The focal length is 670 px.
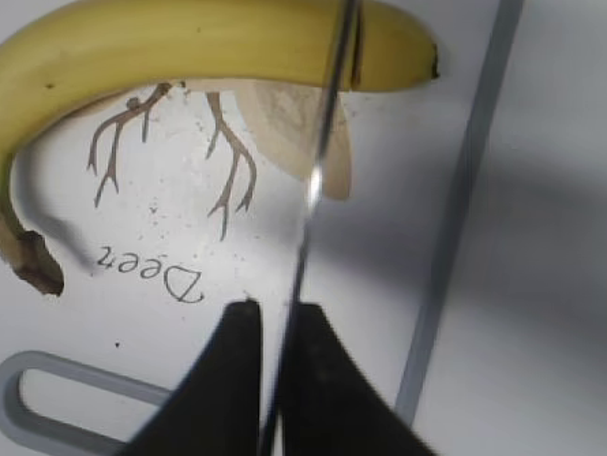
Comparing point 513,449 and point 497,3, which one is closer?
point 497,3

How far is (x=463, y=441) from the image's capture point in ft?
0.90

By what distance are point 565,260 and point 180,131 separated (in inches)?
6.07

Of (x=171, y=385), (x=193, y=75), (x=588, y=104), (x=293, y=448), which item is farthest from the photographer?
(x=171, y=385)

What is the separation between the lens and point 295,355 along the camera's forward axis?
3.91 inches

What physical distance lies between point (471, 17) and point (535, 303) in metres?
0.11

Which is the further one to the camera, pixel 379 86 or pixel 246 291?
pixel 246 291

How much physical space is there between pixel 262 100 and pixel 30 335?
136mm

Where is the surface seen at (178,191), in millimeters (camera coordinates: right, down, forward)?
(-50, -14, 262)

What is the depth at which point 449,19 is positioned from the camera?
0.25 meters

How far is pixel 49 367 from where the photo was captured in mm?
276

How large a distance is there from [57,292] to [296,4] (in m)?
0.14

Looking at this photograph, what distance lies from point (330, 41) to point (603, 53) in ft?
0.34

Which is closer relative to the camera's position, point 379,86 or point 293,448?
point 293,448

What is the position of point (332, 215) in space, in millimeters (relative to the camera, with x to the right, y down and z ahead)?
(11, -5, 259)

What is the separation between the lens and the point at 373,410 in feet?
0.28

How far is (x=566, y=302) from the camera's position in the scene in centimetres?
26.4

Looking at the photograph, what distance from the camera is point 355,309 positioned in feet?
0.86

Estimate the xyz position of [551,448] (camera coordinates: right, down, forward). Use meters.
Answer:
(0.094, 0.083, 0.272)

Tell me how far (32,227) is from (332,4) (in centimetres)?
15.0

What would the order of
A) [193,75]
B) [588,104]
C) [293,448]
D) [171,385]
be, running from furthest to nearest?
[171,385], [588,104], [193,75], [293,448]

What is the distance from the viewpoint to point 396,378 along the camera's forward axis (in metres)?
0.27

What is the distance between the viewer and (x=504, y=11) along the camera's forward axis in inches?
9.73
